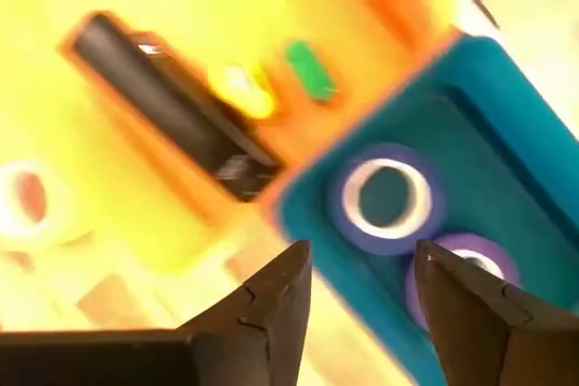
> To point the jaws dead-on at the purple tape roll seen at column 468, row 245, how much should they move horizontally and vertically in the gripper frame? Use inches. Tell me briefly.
The gripper should go 2.6 inches right and 1.7 inches down.
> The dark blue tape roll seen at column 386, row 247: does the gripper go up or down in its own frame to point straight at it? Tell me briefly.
It's down in the gripper's frame.
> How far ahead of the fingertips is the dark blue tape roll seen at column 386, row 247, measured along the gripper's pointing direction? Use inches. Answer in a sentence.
Along the gripper's pointing direction, the dark blue tape roll seen at column 386, row 247 lies ahead of the fingertips by 3.4 inches.
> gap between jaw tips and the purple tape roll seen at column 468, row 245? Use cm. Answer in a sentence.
The purple tape roll seen at column 468, row 245 sits 11.3 centimeters from the gripper's fingertips.
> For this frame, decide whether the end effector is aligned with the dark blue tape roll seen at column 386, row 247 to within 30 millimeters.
No.
